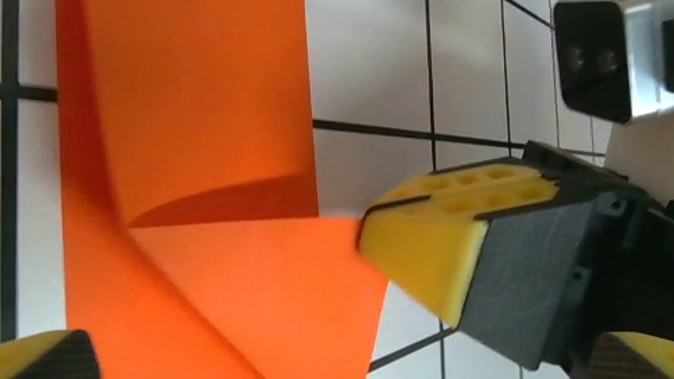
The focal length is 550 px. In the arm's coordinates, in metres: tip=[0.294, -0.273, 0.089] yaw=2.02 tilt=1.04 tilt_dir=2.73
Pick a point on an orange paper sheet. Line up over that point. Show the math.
Orange paper sheet: pixel (229, 305)
Spot straight below the gripper: (98, 313)
Offset right in the picture: about 0.038 m
Offset up in the picture: about 0.000 m
Picture right, in the arm's axes = (cos(yaw), sin(yaw)) = (cos(2.02), sin(2.02)) = (-0.434, 0.901)
Picture up, in the arm's axes = (-sin(yaw), cos(yaw)) = (-0.901, -0.434)
Move = offset right * picture right + offset up * picture up = 0.038 * (-0.434, 0.901) + 0.000 * (-0.901, -0.434) = (-0.016, 0.034) m
New position = tip + move = (0.294, -0.273) + (-0.016, 0.034) = (0.278, -0.239) m
Length of the move = sqrt((-0.016)^2 + 0.034^2) = 0.038 m
Lined up to begin with (within 0.02 m)? 0.038 >= 0.02, so no
